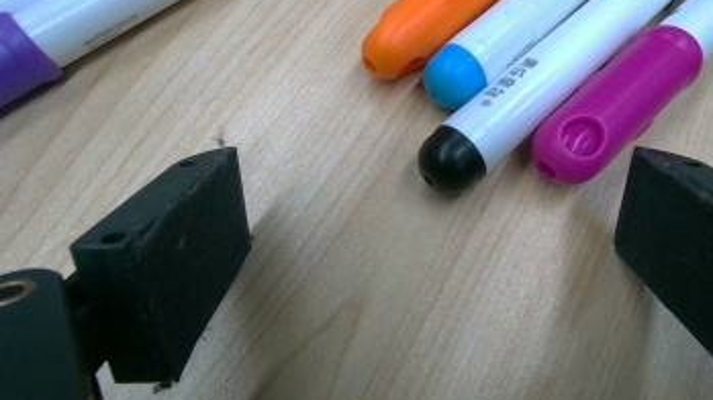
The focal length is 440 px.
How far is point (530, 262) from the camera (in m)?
0.10
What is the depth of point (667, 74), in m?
0.10
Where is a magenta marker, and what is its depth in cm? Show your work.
Location: (603, 117)
Edges: (657, 27), (699, 72)
Apparent size = √((699 - 657)² + (72 - 27)²) = 62 px
Actual size ≈ 1.4 cm
Depth = focal length × actual size / apparent size = 440 × 1.4 / 62 = 9.9 cm
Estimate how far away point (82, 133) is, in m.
0.11
